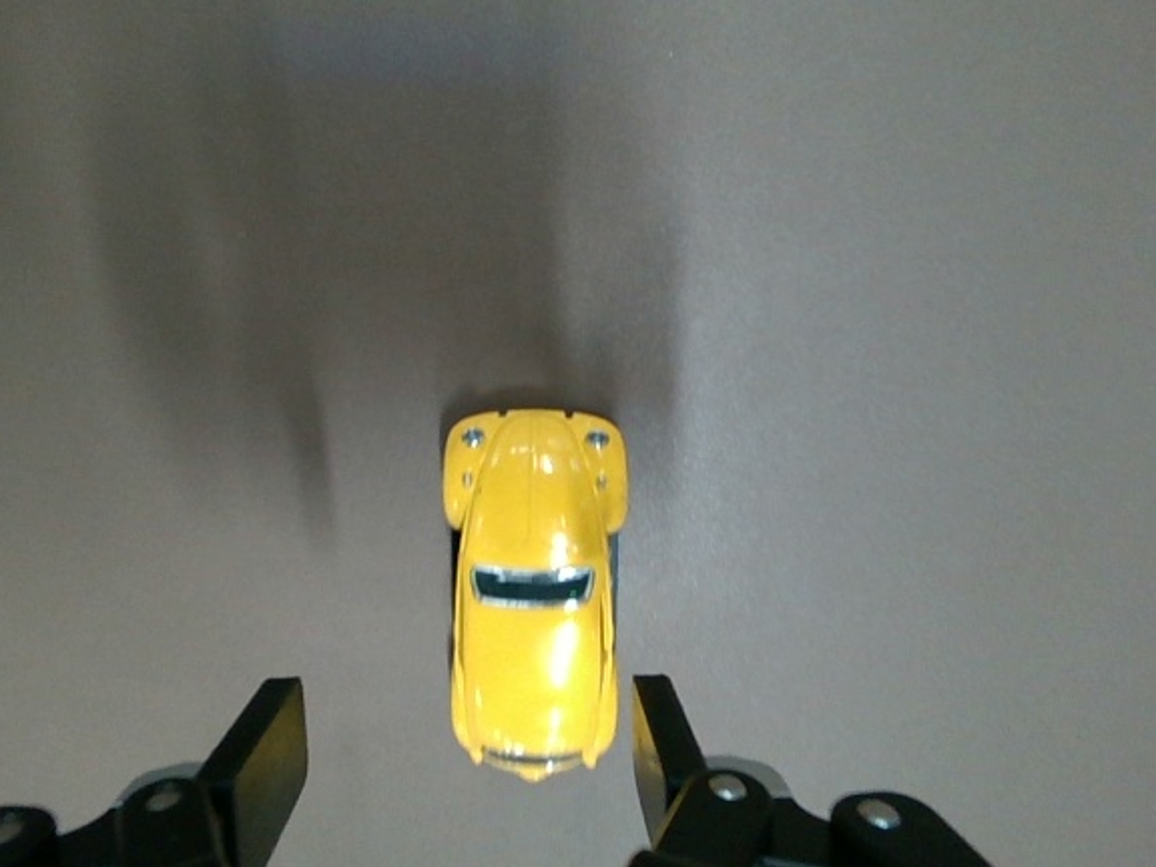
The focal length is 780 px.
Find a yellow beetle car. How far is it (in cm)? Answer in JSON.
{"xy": [536, 478], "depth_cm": 18.0}
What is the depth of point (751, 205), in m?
0.19
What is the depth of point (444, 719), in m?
0.23
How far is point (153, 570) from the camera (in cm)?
22.3
